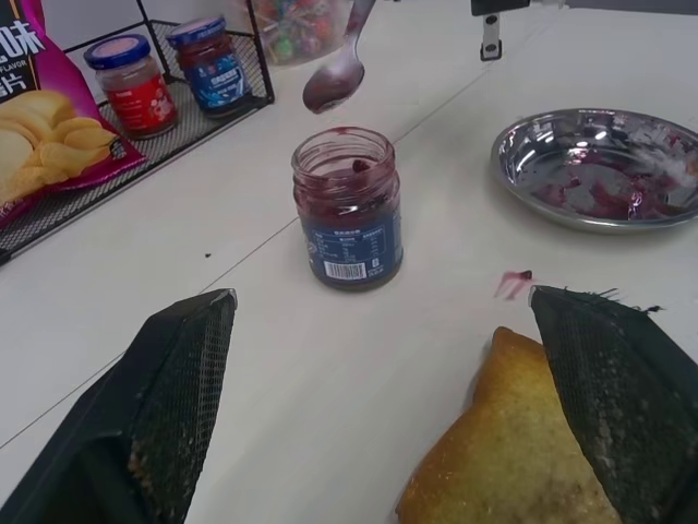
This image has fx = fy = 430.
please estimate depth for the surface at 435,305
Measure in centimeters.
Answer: 25 centimeters.
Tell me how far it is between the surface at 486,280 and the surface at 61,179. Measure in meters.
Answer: 0.34 meters.
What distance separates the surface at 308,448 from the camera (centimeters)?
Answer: 20 centimeters.
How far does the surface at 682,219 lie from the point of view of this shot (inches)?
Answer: 9 inches.
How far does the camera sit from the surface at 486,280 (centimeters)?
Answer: 25 centimeters.
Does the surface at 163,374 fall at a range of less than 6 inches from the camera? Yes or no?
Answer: Yes.
